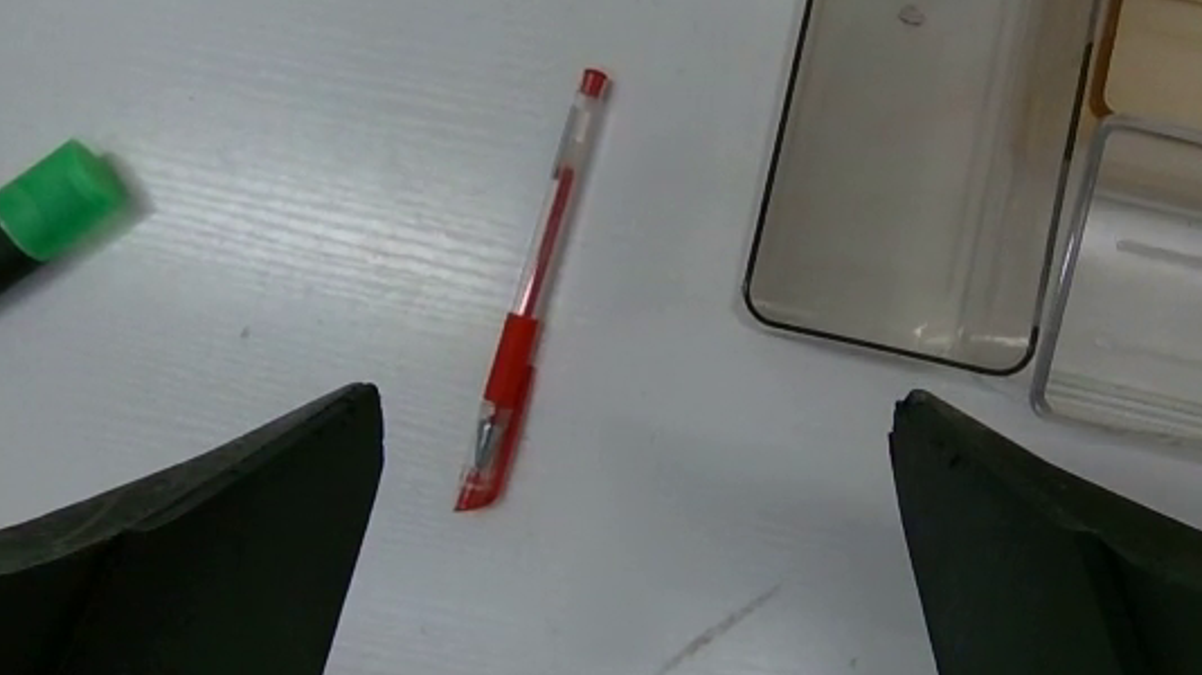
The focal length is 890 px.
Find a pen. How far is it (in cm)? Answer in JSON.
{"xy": [509, 379], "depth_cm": 28.4}
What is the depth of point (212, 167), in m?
0.295
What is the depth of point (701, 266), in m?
0.291
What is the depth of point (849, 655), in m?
0.284
